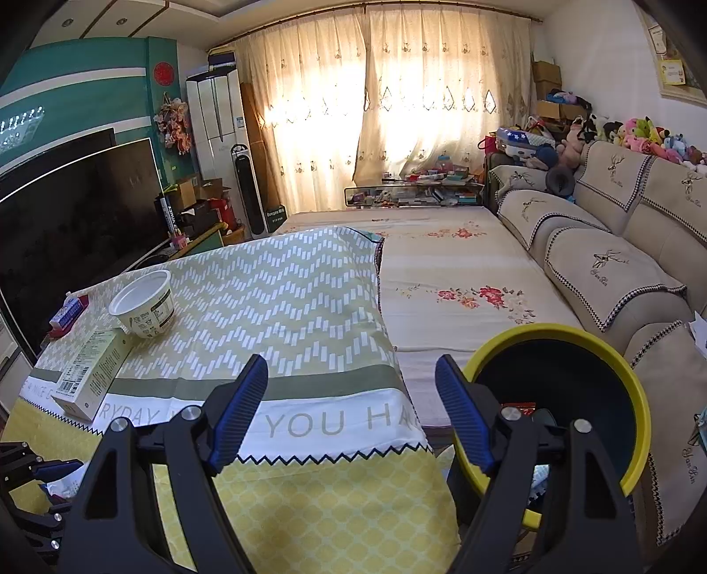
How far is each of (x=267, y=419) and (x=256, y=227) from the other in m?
2.456

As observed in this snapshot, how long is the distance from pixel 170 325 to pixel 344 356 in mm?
224

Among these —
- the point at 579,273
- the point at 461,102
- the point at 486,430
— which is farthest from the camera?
the point at 461,102

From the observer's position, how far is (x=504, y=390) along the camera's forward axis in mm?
271

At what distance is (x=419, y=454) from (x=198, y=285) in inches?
13.64

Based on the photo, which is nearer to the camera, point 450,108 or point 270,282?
point 270,282

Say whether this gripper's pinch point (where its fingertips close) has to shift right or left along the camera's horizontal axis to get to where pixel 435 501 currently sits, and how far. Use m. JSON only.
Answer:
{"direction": "right", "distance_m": 0.046}

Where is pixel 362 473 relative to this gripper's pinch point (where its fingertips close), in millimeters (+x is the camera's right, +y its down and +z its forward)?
(6, 73, 5)

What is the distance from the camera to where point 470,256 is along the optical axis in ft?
4.575

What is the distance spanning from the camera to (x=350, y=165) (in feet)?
8.336

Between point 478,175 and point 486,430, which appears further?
point 478,175

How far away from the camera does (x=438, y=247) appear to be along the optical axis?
153.6 centimetres

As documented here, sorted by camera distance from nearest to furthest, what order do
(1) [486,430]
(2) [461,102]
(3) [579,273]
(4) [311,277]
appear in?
(1) [486,430] → (4) [311,277] → (3) [579,273] → (2) [461,102]

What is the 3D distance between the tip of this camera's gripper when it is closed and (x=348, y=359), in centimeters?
8.6

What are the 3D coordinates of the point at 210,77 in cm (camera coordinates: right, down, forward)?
(-129.8, -195.3, 166.0)

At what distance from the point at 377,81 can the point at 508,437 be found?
2834 millimetres

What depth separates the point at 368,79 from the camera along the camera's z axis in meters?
2.023

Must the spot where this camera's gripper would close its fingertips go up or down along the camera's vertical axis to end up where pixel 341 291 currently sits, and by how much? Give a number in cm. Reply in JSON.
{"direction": "up", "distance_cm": 3.5}

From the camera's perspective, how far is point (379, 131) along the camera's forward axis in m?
2.330

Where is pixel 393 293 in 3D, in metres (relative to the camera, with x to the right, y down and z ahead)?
(0.186, 0.015, 1.184)

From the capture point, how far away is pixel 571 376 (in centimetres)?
24.1

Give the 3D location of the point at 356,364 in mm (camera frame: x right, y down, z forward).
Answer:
(4, 58, 208)

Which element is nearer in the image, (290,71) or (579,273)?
(579,273)

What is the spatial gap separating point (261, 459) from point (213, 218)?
224.2cm

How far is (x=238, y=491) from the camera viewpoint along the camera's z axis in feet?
0.408

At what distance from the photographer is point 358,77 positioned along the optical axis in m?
2.013

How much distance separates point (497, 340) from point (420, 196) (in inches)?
88.93
